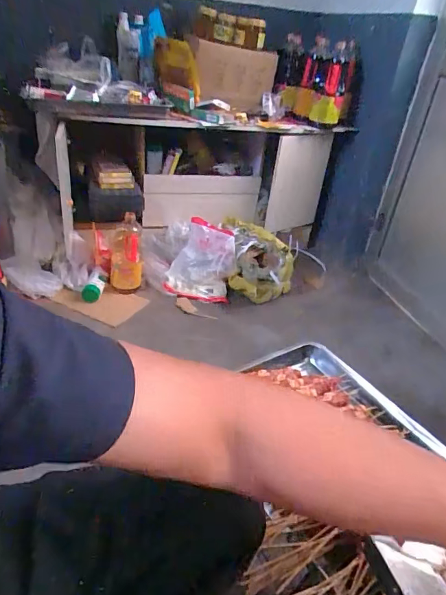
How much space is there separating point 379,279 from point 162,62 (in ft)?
3.530

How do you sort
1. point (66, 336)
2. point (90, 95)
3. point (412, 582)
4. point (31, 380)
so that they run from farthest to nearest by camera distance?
point (90, 95) > point (412, 582) > point (66, 336) > point (31, 380)

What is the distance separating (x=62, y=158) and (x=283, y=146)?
0.790 m

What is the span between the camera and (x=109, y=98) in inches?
53.72

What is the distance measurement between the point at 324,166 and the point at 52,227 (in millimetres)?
1109

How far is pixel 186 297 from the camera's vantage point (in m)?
1.527

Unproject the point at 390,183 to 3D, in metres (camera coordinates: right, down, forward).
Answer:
(0.647, -0.441, 1.669)

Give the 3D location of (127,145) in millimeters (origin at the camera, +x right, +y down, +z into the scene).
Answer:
(-324, -514, 1422)

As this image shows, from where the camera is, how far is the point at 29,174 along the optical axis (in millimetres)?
1398

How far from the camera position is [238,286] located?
1456mm

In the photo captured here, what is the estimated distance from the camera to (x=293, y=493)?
284 mm

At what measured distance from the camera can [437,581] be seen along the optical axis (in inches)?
13.03

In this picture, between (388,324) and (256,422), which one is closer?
(256,422)

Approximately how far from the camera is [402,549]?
34.9cm

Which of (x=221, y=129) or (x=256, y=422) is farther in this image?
(x=221, y=129)

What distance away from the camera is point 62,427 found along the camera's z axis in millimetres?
220

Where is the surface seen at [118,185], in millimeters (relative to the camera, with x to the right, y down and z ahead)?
(-376, -400, 1511)

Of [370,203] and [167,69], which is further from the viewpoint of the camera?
[370,203]

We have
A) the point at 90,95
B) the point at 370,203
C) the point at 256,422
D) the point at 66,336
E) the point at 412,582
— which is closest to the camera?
the point at 66,336

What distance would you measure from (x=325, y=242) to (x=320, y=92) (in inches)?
22.97

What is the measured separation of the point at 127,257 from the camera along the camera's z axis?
1407 mm

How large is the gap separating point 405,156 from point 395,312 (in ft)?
2.005

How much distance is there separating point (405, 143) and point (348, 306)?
2.142 ft
